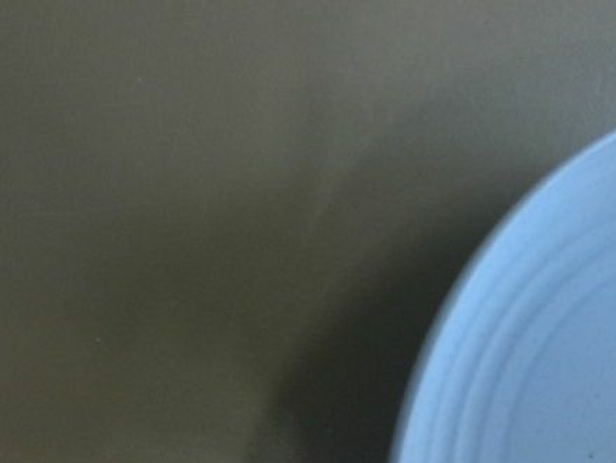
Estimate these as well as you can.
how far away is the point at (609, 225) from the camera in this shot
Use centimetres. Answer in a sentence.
Seen from the camera, the point at (609, 225) lies at a depth of 19.2cm.
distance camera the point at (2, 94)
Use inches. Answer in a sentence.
The point at (2, 94) sits 6.5in from the camera.
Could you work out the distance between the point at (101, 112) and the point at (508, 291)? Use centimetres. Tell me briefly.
Straight-line distance, the point at (101, 112) to the point at (508, 291): 12.0cm.
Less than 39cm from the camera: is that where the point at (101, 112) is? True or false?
true
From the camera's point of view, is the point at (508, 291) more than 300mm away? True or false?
false
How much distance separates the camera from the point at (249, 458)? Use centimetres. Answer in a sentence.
The point at (249, 458) sits 18.2cm from the camera.
